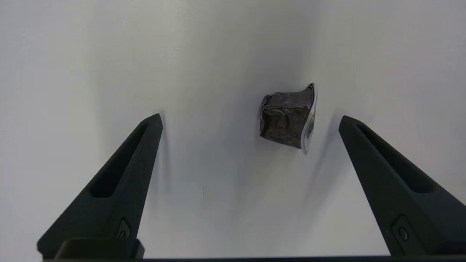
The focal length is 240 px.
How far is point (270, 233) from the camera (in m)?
0.19
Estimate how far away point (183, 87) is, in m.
0.12
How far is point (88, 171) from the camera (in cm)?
15.0
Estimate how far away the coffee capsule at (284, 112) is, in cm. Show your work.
True span ≈ 2.7 cm
Endpoints: (260, 106), (314, 120)
Apparent span = √((314 − 260)² + (120 − 106)²) = 56 px
Depth = focal length × true span / apparent span = 240 × 2.7 / 56 = 11.6 cm
